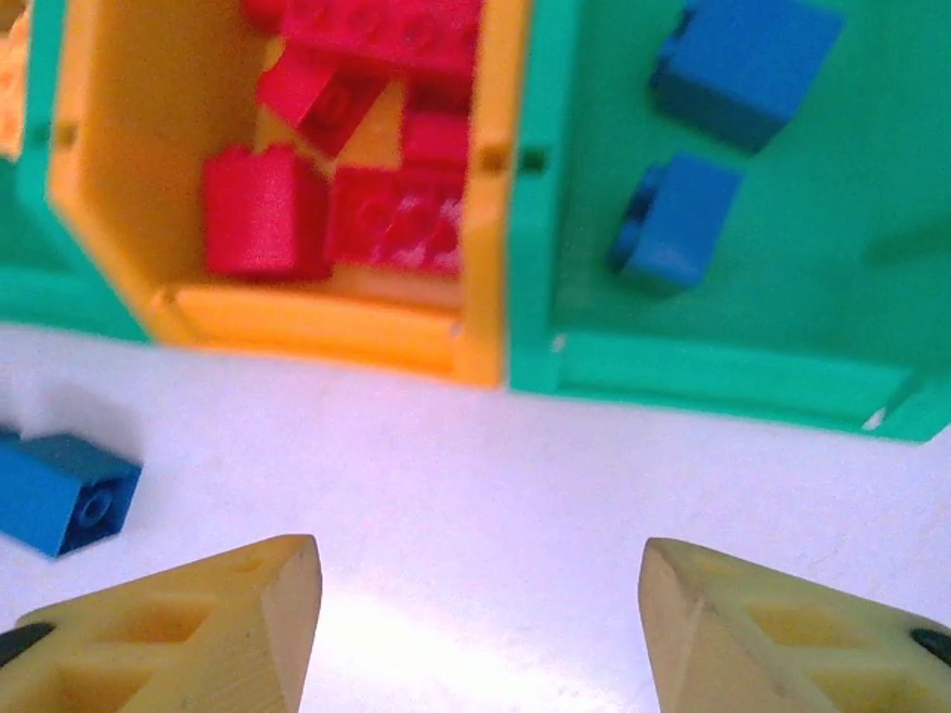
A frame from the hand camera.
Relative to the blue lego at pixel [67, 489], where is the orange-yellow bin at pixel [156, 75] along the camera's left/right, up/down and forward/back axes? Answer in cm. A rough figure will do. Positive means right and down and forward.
(+5, -13, -4)
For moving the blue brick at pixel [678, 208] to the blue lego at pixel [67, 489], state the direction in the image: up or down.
down
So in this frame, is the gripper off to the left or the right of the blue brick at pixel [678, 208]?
left
